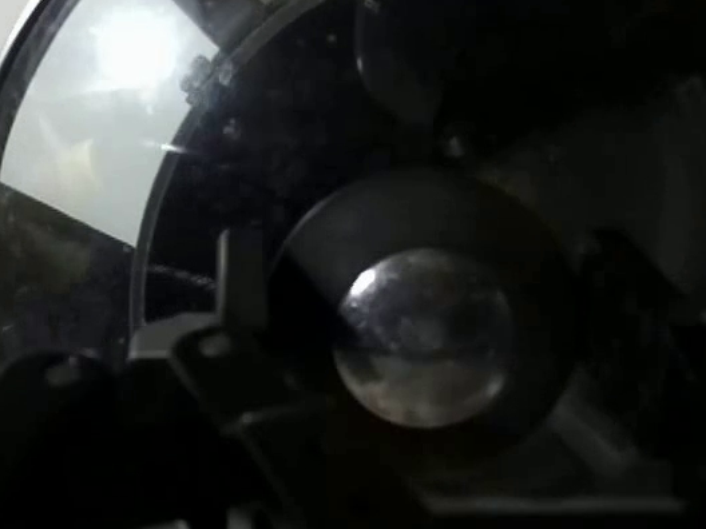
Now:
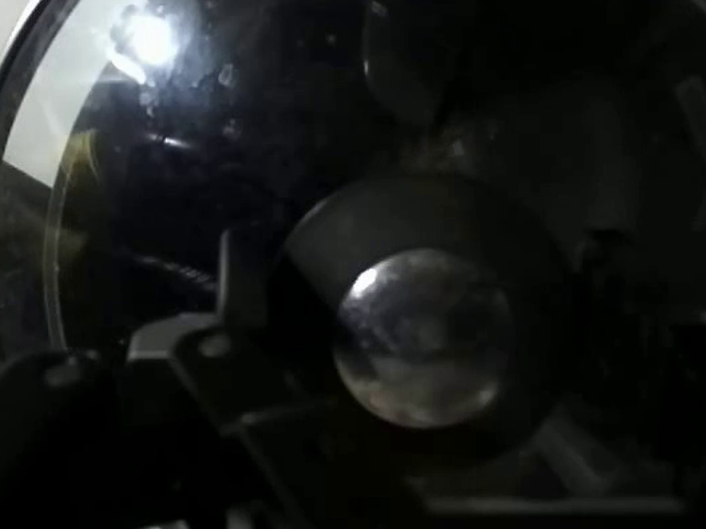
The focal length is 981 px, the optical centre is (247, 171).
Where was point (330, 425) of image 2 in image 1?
on the gripper
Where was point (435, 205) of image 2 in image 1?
moved
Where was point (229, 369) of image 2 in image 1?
on the gripper
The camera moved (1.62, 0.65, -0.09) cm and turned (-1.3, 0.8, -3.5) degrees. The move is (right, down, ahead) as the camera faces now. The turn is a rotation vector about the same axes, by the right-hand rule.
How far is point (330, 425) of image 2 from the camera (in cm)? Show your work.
In image 1: it moves with the camera, so can't triangulate
Estimated depth ≈ 10.1 cm
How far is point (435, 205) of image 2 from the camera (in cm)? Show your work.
In image 1: it moved, so can't triangulate
Estimated depth ≈ 16.3 cm
